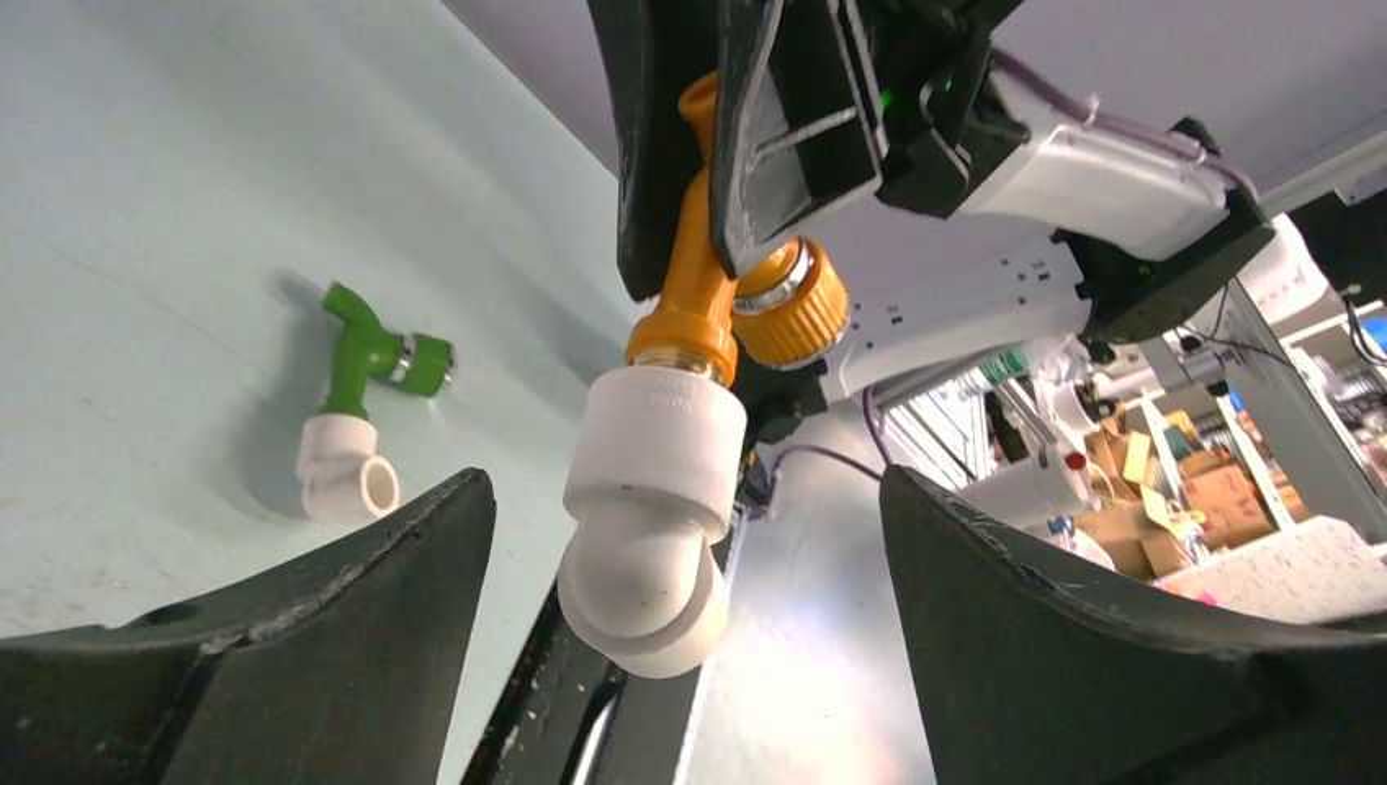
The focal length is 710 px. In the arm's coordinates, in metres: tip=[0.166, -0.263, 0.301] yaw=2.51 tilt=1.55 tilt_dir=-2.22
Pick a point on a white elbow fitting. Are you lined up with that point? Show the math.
White elbow fitting: pixel (656, 457)
Going straight down, the gripper lands at: (269, 723)
Offset right in the picture ≈ -0.010 m (measured parallel to the ground, though from here the point appears right of the landing spot)
Offset up in the picture ≈ -0.001 m
Picture right, in the arm's axes = (cos(yaw), sin(yaw)) = (cos(2.51), sin(2.51)) = (-0.807, 0.590)
Picture up, in the arm's axes = (-sin(yaw), cos(yaw)) = (-0.590, -0.807)
Move = offset right × picture right + offset up × picture up = -0.010 × (-0.807, 0.590) + (-0.001) × (-0.590, -0.807) = (0.009, -0.005) m
Target = tip + move = (0.166, -0.263) + (0.009, -0.005) = (0.175, -0.268) m
Length of the move = √(0.009² + (-0.005)²) = 0.010 m
Lined up (within 0.02 m)? 0.010 < 0.02, so yes
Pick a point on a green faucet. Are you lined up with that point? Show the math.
Green faucet: pixel (406, 360)
Going straight down, the gripper lands at: (269, 723)
Offset right in the picture ≈ 0.001 m
Offset up in the picture ≈ 0.200 m
Picture right, in the arm's axes = (cos(yaw), sin(yaw)) = (cos(2.51), sin(2.51)) = (-0.807, 0.590)
Picture up, in the arm's axes = (-sin(yaw), cos(yaw)) = (-0.590, -0.807)
Move = offset right × picture right + offset up × picture up = 0.001 × (-0.807, 0.590) + 0.200 × (-0.590, -0.807) = (-0.119, -0.161) m
Target = tip + move = (0.166, -0.263) + (-0.119, -0.161) = (0.047, -0.424) m
Length of the move = √((-0.119)² + (-0.161)²) = 0.200 m
Lined up (within 0.02 m)? 0.200 ≥ 0.02, so no
